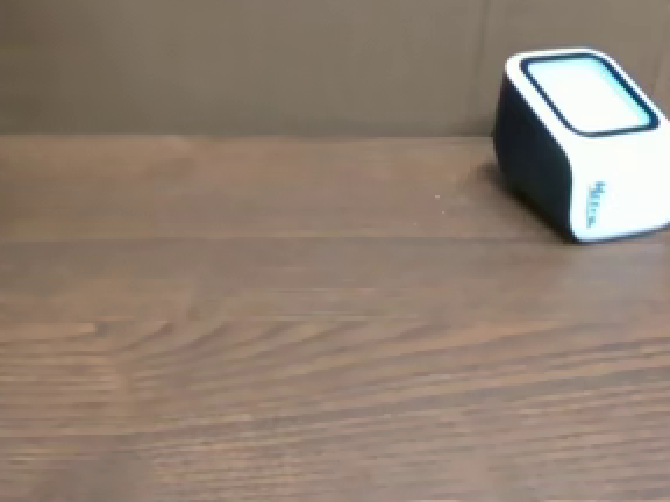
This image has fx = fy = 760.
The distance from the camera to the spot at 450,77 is 0.609 m.
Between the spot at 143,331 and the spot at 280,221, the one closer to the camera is the spot at 143,331.
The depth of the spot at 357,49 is 0.593 m.
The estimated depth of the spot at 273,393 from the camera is 0.356 m.
